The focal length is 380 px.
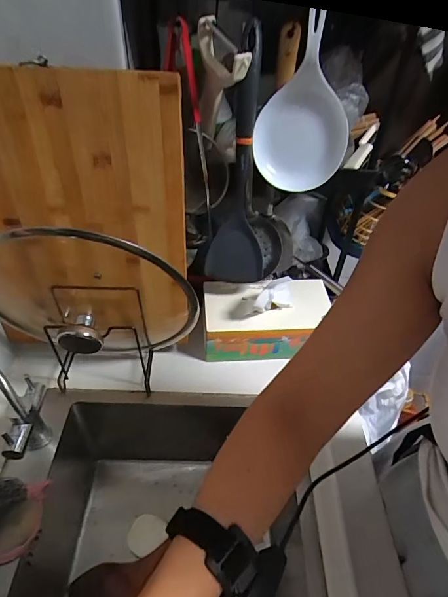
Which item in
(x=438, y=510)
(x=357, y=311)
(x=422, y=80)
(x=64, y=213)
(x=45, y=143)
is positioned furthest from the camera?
(x=422, y=80)

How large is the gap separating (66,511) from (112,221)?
51.9cm

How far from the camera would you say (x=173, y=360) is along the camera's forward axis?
0.704m

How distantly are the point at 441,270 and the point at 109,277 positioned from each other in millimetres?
466

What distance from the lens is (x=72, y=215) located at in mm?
508

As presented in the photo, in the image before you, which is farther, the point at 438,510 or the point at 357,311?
the point at 438,510

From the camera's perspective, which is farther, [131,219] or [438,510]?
[131,219]

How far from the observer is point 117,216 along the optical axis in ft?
1.674

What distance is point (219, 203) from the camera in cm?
58.9

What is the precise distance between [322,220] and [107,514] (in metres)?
0.714

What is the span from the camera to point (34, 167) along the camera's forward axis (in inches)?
18.36

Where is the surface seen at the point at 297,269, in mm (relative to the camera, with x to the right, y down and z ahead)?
(156, -62, 804)

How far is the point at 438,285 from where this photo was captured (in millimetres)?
255

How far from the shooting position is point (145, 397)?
0.640 m

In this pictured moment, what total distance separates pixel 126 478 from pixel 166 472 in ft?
0.246

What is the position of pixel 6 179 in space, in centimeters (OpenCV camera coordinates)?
(-27.3, -15.0, 47.5)

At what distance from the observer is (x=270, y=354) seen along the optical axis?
70.0 cm

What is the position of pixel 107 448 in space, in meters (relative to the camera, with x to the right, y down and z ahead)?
(-0.216, 0.276, 0.700)

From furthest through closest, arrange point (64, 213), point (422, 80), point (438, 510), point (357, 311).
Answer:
point (422, 80) → point (64, 213) → point (438, 510) → point (357, 311)

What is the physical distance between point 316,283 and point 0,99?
55.7 cm

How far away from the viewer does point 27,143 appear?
0.447 metres

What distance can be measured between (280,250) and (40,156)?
38.1cm

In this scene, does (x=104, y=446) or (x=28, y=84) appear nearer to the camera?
(x=28, y=84)
